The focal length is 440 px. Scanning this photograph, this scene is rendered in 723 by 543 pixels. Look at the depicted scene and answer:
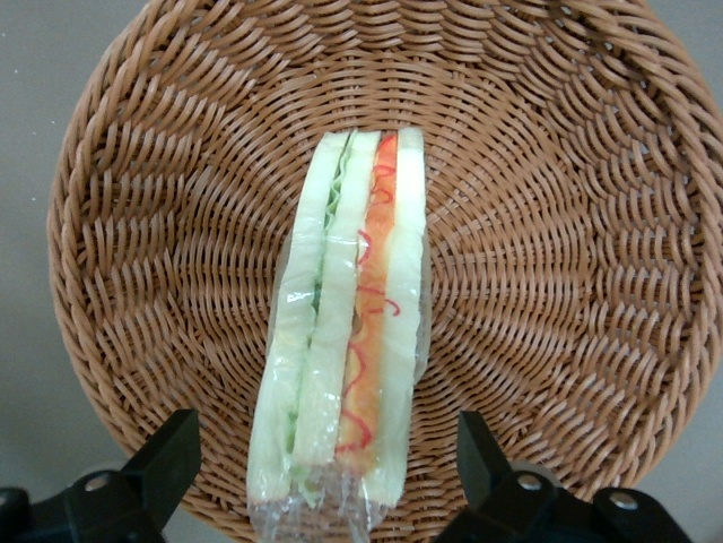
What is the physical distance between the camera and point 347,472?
0.127 m

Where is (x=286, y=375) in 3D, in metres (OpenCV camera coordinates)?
(-0.024, 0.030, 0.136)

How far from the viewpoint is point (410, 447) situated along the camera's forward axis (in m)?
0.249

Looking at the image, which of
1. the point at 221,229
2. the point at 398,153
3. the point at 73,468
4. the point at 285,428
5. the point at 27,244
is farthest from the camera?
the point at 73,468

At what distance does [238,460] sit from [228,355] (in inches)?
2.23

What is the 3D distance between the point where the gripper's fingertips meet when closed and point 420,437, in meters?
0.101

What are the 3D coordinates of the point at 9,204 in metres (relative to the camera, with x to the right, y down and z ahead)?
(-0.197, -0.041, 0.242)

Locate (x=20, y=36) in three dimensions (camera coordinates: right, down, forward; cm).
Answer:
(-17.5, -12.2, 22.3)

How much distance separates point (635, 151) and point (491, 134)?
0.061 metres

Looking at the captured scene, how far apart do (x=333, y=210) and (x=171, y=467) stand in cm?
10.0

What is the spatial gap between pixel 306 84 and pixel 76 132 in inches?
3.98

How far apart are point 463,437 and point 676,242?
5.05 inches

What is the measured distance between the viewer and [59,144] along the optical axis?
0.233 m

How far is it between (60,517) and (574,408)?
0.702ft

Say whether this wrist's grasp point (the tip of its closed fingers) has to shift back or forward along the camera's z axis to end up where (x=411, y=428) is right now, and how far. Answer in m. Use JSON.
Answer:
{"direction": "forward", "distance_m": 0.083}

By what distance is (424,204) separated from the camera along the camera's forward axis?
0.169m

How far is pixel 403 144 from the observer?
18.1cm

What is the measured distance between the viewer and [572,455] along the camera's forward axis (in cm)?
21.2

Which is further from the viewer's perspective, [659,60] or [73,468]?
[73,468]

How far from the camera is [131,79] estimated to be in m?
0.173

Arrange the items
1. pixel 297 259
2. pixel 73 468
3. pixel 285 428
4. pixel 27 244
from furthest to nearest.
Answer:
pixel 73 468 > pixel 27 244 > pixel 297 259 > pixel 285 428

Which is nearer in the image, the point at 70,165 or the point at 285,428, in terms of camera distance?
the point at 285,428

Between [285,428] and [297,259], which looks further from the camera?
[297,259]

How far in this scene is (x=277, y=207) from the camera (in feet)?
0.723

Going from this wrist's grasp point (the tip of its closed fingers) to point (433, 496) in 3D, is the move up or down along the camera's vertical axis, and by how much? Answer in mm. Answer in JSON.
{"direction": "down", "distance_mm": 65}

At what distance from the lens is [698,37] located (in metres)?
0.208

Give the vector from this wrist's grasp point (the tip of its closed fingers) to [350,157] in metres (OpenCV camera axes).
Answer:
(0.006, -0.102, 0.017)
